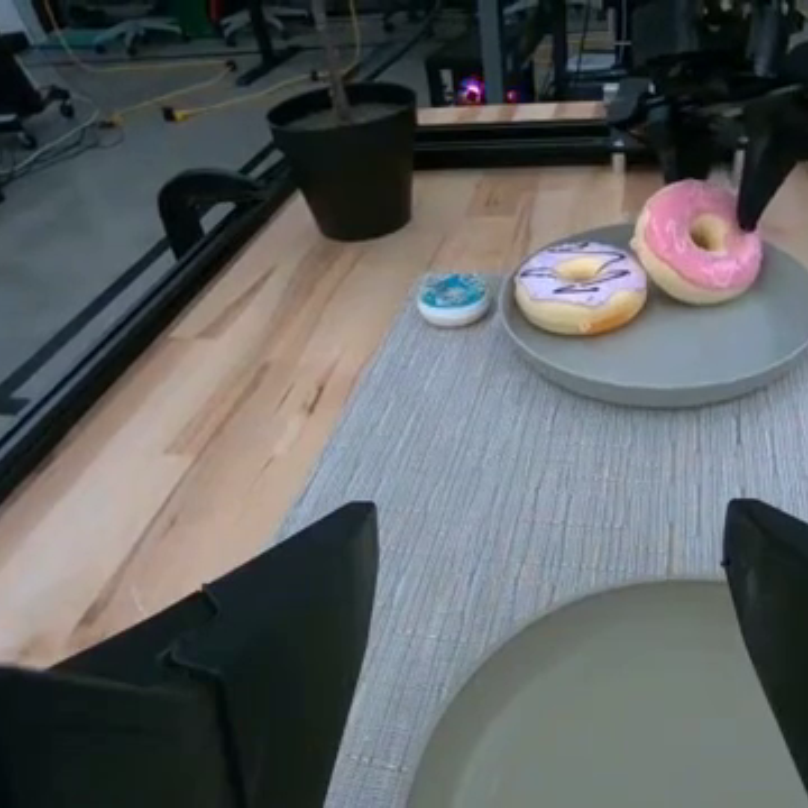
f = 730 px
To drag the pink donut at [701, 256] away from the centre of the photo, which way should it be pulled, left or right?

Right.

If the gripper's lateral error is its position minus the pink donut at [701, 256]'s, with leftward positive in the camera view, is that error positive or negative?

Positive.

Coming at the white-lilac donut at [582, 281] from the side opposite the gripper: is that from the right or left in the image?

Right.

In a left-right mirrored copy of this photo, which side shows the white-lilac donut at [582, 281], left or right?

Left.

